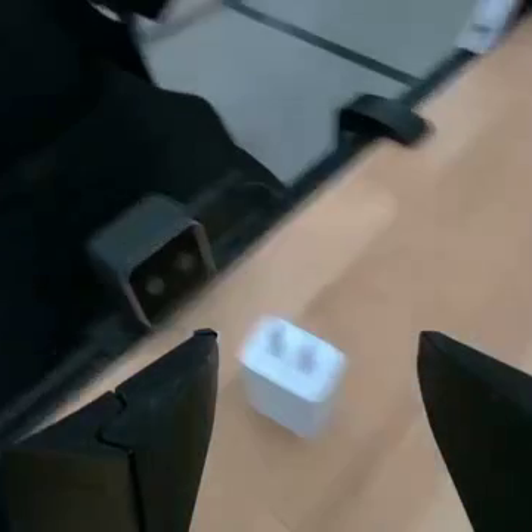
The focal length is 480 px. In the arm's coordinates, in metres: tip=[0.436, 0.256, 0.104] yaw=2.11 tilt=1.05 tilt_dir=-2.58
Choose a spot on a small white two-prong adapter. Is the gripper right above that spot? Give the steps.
Small white two-prong adapter: at (293, 376)
Going straight down, the gripper lands at: (305, 478)
Gap right in the picture ≈ -0.005 m
Gap up in the picture ≈ 0.021 m
Picture right, in the arm's axes = (cos(yaw), sin(yaw)) = (cos(2.11), sin(2.11)) = (-0.513, 0.858)
Picture up, in the arm's axes = (-sin(yaw), cos(yaw)) = (-0.858, -0.513)
Move = gap right * picture right + gap up * picture up = -0.005 * (-0.513, 0.858) + 0.021 * (-0.858, -0.513) = (-0.015, -0.015) m
Target = tip + move = (0.436, 0.256) + (-0.015, -0.015) = (0.421, 0.241) m
Length of the move = sqrt((-0.015)^2 + (-0.015)^2) = 0.021 m
Lined up (within 0.02 m)? 0.021 >= 0.02, so no
